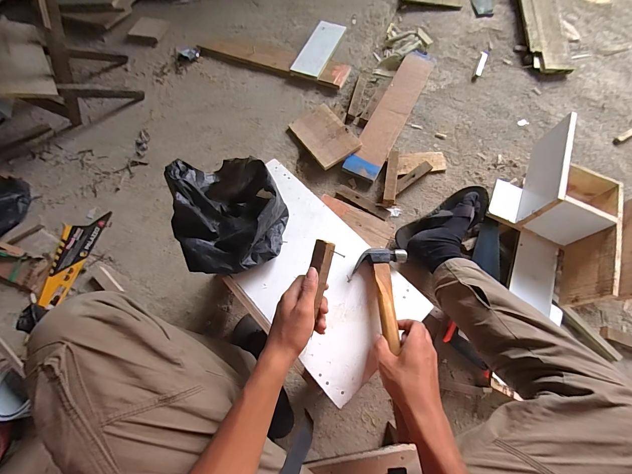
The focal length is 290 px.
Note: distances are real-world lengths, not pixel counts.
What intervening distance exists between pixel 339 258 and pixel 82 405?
0.390m

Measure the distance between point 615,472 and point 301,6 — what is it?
58.88 inches

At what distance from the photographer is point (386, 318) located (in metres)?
0.457

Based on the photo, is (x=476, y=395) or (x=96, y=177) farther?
(x=96, y=177)

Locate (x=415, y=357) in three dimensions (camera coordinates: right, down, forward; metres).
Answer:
(0.129, 0.157, 0.379)

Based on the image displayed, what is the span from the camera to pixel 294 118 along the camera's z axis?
93.9cm

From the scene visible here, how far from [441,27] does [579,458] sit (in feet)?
4.343

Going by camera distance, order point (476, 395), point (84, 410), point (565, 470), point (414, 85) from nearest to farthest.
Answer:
point (84, 410) < point (565, 470) < point (476, 395) < point (414, 85)

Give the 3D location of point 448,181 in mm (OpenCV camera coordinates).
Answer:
(402, -170, 883)

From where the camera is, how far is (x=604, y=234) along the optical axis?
0.648 metres

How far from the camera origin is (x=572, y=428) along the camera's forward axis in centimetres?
37.2

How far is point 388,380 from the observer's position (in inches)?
14.80

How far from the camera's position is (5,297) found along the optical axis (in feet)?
2.551

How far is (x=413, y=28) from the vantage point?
1.110 metres

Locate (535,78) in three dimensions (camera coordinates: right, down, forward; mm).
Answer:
(762, -550, 1009)

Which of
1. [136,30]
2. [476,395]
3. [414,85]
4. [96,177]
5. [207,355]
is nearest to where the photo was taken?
[207,355]

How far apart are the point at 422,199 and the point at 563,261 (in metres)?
0.373

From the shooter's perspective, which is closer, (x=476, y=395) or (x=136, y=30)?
(x=476, y=395)

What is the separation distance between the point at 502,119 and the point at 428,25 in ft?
1.611

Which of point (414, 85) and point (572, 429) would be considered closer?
point (572, 429)

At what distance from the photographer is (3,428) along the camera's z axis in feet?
1.992

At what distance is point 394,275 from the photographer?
0.520 meters

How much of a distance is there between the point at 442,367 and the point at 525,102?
2.986ft
